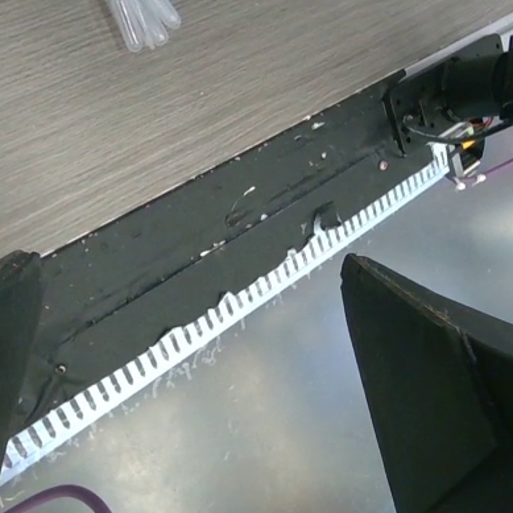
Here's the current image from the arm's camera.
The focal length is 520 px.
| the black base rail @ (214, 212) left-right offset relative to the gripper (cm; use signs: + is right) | 1.4 |
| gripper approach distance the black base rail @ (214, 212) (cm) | 18.2 |
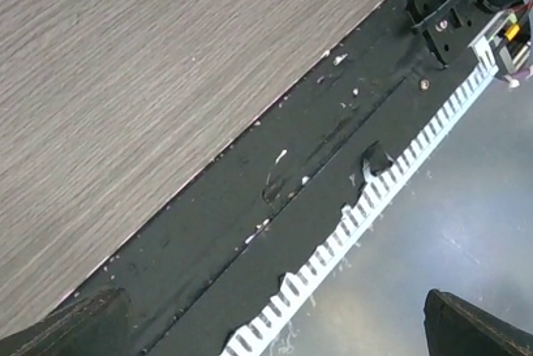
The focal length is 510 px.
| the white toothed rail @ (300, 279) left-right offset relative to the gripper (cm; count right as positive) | 1.4 |
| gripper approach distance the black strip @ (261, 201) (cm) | 17.4 |
